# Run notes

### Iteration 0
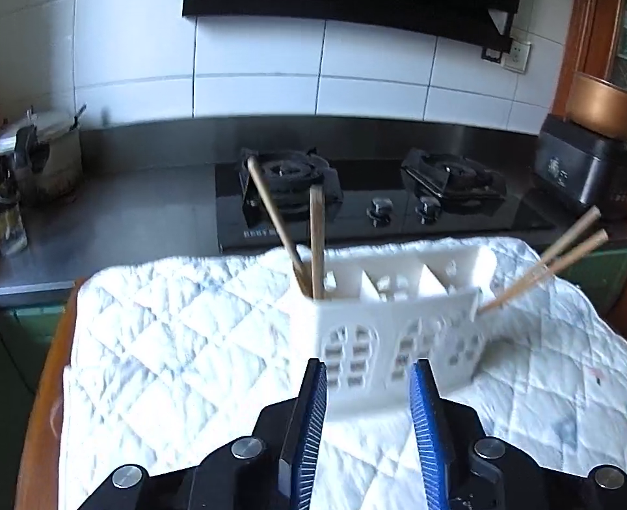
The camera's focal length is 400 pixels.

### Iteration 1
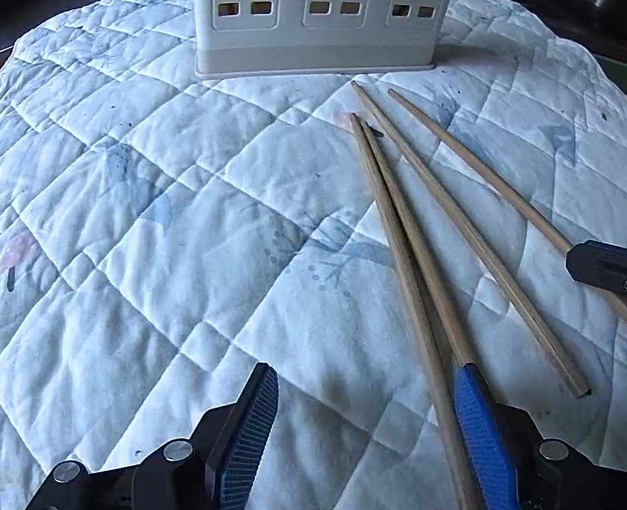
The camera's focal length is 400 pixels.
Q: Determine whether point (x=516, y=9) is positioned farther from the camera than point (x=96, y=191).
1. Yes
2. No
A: 1.
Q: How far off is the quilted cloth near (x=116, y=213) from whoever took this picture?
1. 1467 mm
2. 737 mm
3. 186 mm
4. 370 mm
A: 3.
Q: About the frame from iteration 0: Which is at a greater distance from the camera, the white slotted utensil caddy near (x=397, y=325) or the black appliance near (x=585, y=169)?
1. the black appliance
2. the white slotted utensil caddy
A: 1.
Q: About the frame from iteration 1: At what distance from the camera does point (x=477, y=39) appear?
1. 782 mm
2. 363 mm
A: 2.
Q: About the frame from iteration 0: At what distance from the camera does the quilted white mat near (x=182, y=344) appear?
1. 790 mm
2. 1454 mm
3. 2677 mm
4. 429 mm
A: 4.
